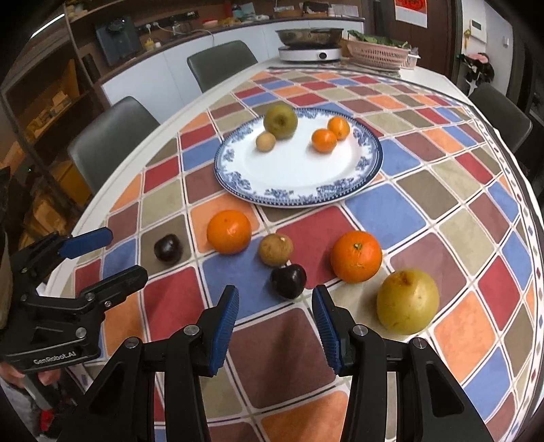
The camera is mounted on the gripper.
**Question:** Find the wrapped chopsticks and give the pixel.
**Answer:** I can't spot any wrapped chopsticks.

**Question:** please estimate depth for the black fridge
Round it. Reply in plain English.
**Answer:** This image doesn't seem to have a black fridge in it.

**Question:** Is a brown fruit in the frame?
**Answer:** Yes.

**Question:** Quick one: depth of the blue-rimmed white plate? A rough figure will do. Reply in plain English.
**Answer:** The blue-rimmed white plate sits about 201 millimetres away.

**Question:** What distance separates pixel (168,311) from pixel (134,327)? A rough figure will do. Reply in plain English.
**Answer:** I'd say 49 millimetres.

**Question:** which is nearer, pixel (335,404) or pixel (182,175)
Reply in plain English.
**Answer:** That would be pixel (335,404).

